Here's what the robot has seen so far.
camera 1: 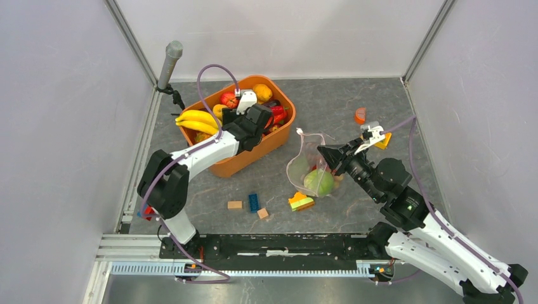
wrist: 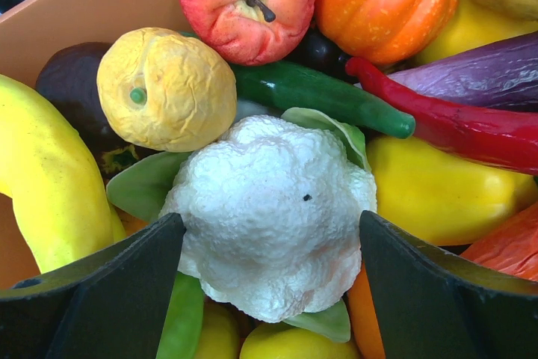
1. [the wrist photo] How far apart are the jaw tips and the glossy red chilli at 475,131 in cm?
The straight-line distance between the gripper tips and the glossy red chilli at 475,131 is 9.3 cm.
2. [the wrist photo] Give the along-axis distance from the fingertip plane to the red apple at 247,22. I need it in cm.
Counting only the direction the gripper points, the red apple at 247,22 is ahead of the jaw tips by 6.6 cm.
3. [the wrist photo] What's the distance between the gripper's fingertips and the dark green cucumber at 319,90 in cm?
Measured from the fingertips, the dark green cucumber at 319,90 is 7.2 cm away.
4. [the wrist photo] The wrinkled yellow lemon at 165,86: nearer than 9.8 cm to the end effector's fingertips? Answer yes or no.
Yes
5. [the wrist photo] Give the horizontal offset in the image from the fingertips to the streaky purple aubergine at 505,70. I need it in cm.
The arm's lateral step to align the jaws with the streaky purple aubergine at 505,70 is 10.1 cm right.
